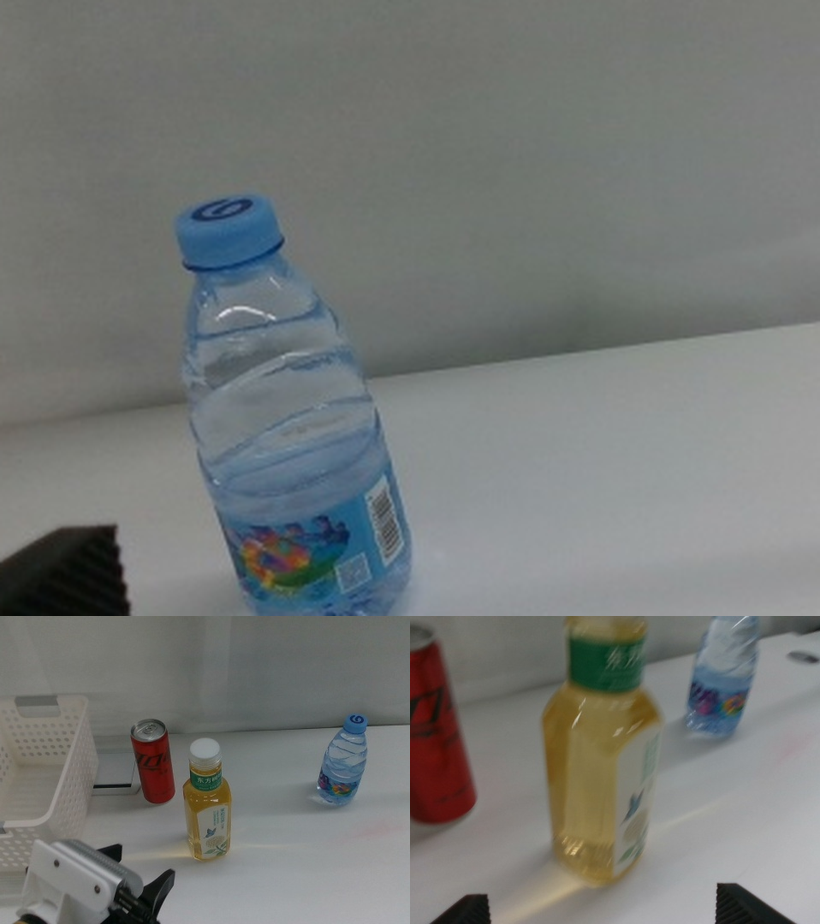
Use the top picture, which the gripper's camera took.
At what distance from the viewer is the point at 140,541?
50.6 centimetres

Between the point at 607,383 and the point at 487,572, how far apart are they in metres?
0.152

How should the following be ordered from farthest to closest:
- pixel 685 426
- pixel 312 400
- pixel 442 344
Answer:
pixel 442 344, pixel 685 426, pixel 312 400

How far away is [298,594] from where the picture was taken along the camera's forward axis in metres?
0.395

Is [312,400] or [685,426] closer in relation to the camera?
[312,400]

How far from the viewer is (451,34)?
534 millimetres

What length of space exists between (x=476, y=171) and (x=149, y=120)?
6.37 inches

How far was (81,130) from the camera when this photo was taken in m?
0.561

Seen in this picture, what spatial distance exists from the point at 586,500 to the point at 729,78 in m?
0.228

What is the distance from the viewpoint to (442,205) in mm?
575

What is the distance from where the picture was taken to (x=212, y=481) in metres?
0.389

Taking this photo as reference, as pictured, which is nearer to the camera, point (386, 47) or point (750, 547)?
point (750, 547)

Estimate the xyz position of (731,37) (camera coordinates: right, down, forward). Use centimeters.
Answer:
(15.8, -13.4, 53.0)

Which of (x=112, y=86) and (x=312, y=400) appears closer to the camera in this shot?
(x=312, y=400)

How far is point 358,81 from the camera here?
547 millimetres

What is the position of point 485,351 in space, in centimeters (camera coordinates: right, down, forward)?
(4.2, 2.5, 61.4)

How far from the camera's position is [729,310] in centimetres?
59.9

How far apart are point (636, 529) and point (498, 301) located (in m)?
0.192

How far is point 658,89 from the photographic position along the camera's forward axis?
543 mm

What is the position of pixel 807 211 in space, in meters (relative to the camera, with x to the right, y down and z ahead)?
(0.213, -0.052, 0.572)

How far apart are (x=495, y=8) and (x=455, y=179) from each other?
0.089 metres

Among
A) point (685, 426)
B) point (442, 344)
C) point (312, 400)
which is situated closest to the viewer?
point (312, 400)

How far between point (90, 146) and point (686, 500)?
0.335 metres
